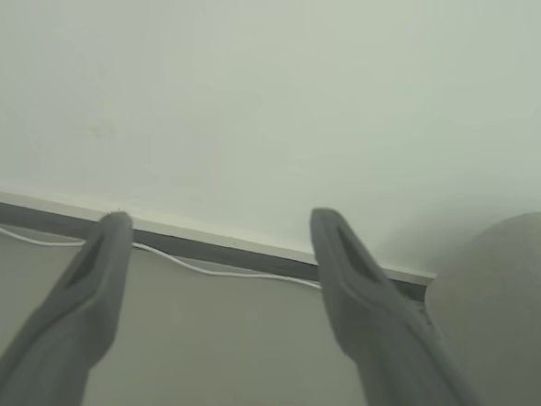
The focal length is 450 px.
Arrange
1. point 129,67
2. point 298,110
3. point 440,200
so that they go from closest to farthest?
point 129,67 → point 298,110 → point 440,200

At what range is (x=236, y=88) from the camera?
62.8cm

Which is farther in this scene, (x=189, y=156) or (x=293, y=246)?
(x=293, y=246)

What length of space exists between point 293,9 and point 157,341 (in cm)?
50.0

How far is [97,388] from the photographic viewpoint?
1.846 ft

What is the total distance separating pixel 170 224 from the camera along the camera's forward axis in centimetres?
76.4

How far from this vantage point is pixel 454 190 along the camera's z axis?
31.31 inches

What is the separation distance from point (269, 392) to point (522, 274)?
14.95 inches

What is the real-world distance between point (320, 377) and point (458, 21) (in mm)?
553

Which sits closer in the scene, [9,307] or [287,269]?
[9,307]

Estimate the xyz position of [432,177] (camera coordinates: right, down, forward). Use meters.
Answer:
(0.269, -0.043, 0.771)

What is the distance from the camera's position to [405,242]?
2.830 ft

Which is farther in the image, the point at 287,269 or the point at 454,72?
the point at 287,269

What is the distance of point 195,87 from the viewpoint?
61.8 centimetres

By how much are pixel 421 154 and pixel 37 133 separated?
59.4 centimetres

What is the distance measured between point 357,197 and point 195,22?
39.6 cm

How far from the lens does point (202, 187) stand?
72.9cm

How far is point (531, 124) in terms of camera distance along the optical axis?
0.726 meters

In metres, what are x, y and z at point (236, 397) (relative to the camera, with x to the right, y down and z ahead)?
(-0.047, 0.272, 0.632)

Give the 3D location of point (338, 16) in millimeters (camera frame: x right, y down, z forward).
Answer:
(88, -243, 582)

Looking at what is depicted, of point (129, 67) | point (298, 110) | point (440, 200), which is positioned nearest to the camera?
point (129, 67)

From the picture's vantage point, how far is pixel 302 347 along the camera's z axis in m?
0.746

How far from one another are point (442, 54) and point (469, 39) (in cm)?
3.9
